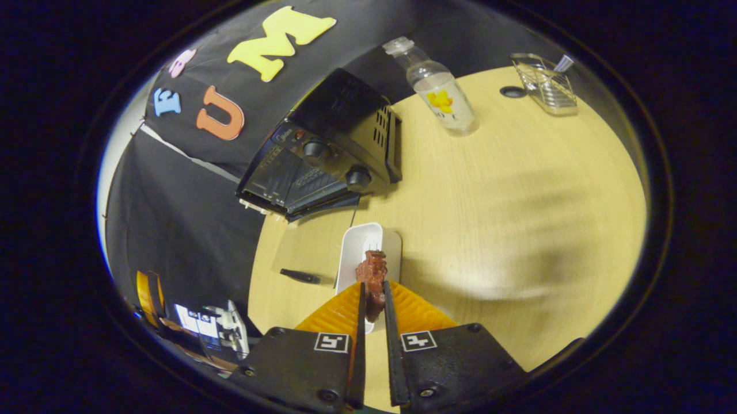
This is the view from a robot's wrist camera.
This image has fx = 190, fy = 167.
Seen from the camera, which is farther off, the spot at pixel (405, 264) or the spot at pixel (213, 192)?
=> The spot at pixel (213, 192)
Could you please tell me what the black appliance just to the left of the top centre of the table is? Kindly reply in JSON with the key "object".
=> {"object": "toaster oven"}
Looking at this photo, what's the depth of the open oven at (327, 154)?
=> 0.209 m
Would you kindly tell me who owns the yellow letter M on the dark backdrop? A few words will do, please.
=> Sorry, the photo can't show that.
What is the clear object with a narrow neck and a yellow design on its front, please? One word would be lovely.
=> Bottle
